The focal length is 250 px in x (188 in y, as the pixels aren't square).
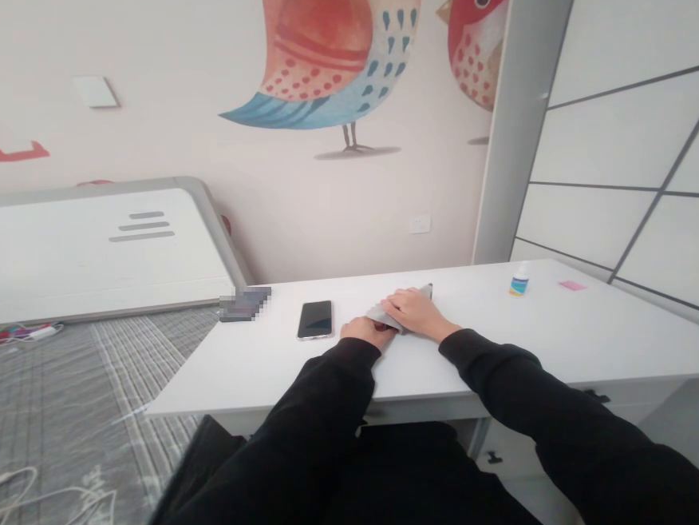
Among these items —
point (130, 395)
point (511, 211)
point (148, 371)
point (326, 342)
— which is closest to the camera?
point (326, 342)

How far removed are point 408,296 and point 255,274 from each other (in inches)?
32.53

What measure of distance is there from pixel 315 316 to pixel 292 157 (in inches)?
29.09

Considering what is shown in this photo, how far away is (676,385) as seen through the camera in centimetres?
39.1

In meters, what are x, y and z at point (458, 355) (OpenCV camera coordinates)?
(0.159, 0.180, 0.355)

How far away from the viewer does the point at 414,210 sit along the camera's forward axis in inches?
40.61

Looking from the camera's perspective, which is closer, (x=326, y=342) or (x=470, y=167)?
(x=326, y=342)

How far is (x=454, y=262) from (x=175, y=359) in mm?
1144

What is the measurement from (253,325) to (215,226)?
51.6 cm

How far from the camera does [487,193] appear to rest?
0.94m

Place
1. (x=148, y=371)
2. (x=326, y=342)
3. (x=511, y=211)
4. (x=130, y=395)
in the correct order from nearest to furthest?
(x=326, y=342) < (x=130, y=395) < (x=148, y=371) < (x=511, y=211)

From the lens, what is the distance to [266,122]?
2.710 feet

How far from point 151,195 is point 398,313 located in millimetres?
879

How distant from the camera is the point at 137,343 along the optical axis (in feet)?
2.65

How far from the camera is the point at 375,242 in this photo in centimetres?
109.7

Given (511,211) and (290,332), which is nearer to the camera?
(290,332)

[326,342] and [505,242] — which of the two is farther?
[505,242]

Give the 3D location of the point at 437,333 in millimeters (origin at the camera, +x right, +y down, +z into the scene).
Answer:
(149, 159, 415)

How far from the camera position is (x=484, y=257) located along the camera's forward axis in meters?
1.05

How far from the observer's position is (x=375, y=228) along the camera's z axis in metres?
1.06

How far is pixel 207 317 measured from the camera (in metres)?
0.93

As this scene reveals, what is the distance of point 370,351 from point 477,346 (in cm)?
16.0

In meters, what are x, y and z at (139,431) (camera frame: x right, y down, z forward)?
(-0.425, 0.457, 0.502)
